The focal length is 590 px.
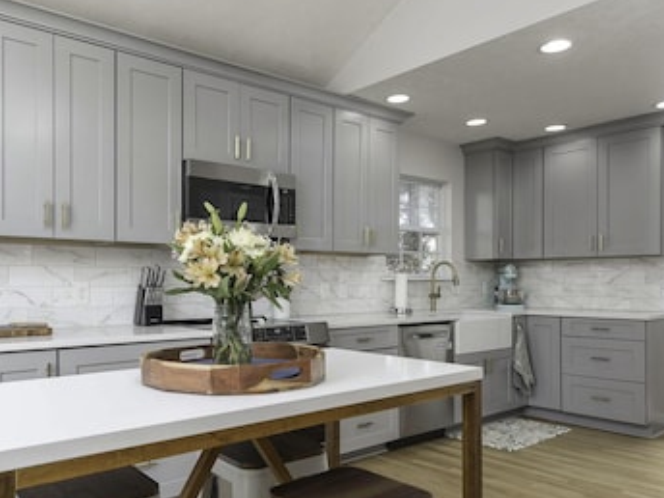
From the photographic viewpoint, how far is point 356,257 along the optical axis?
468cm

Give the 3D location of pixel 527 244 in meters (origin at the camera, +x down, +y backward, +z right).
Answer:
(-0.03, -5.44, 1.75)

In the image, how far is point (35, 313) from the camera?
2.98 meters

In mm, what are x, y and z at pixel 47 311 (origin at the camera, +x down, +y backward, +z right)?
(338, -3020, -1530)

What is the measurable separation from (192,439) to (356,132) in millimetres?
3440

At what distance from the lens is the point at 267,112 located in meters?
3.71

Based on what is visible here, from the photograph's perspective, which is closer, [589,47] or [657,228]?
[589,47]

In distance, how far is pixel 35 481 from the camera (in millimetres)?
886

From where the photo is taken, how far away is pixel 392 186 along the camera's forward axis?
4.53m

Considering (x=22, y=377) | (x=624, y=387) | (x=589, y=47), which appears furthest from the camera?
(x=624, y=387)

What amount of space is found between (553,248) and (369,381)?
4208mm

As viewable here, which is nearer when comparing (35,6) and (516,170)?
(35,6)

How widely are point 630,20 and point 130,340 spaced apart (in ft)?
9.37

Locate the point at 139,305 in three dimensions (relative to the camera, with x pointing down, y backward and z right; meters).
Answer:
(0.32, -3.22, -1.09)

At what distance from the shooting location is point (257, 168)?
11.7 feet

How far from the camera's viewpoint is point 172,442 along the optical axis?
41.8 inches

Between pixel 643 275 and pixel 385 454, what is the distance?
2.76 m

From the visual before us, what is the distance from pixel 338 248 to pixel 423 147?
1.69 m

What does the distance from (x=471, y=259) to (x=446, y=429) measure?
1.78 m

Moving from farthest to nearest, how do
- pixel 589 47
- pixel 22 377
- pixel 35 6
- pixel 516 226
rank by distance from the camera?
pixel 516 226 > pixel 589 47 > pixel 35 6 > pixel 22 377

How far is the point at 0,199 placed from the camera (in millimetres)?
2614

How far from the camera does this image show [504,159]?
18.3 feet
